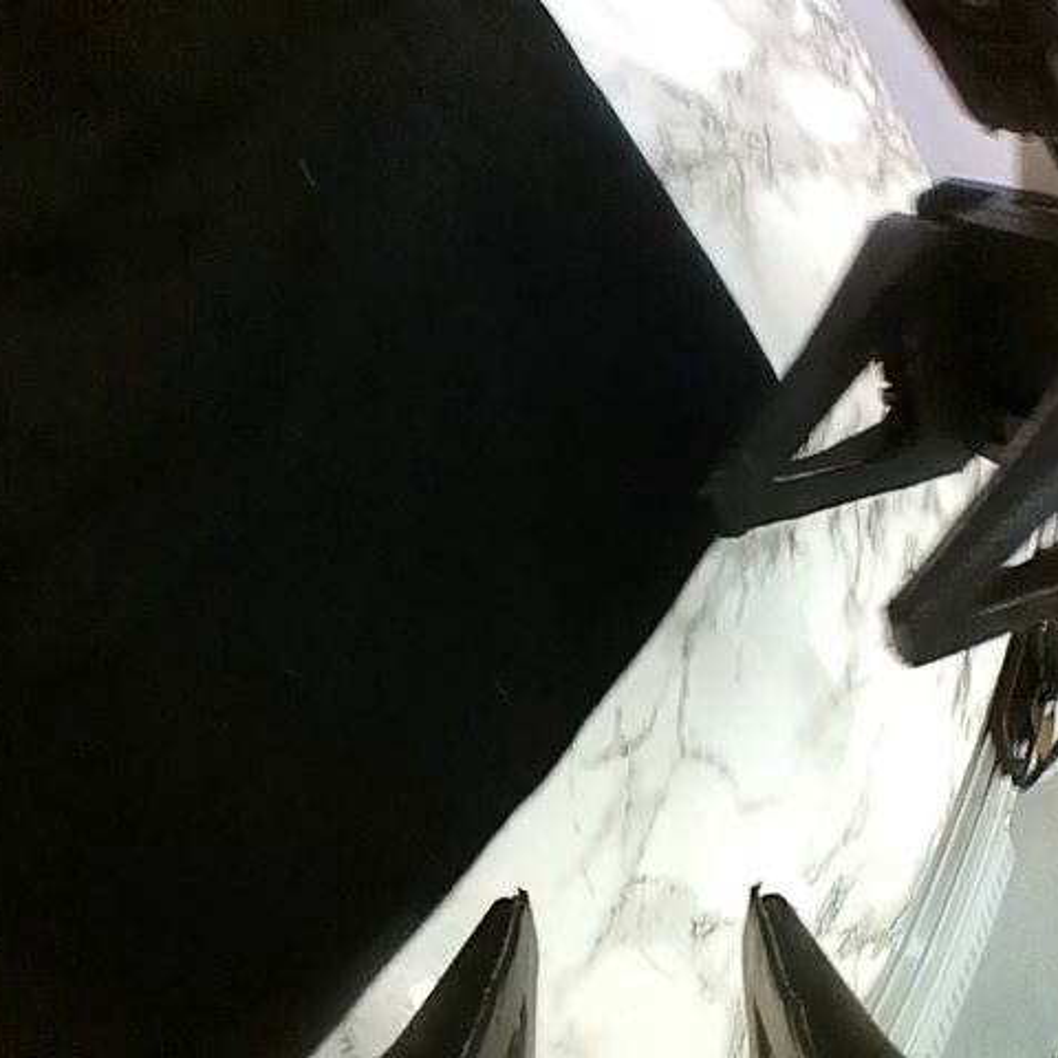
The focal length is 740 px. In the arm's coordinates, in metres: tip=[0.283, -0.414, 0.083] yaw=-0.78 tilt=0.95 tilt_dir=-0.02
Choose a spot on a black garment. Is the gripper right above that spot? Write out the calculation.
Black garment: at (338, 369)
Going straight down, the gripper lands at: (393, 838)
Offset right in the image ≈ -0.016 m
Offset up in the image ≈ 0.099 m
Image right, in the arm's axes = (cos(yaw), sin(yaw)) = (cos(-0.78), sin(-0.78)) = (0.711, -0.703)
Image up, in the arm's axes = (-sin(yaw), cos(yaw)) = (0.703, 0.711)
Move = offset right × image right + offset up × image up = -0.016 × (0.711, -0.703) + 0.099 × (0.703, 0.711) = (0.058, 0.082) m
Goal = tip + move = (0.283, -0.414) + (0.058, 0.082) = (0.341, -0.332) m
Length of the move = √(0.058² + 0.082²) = 0.100 m
Lined up (within 0.02 m)? 0.100 ≥ 0.02, so no
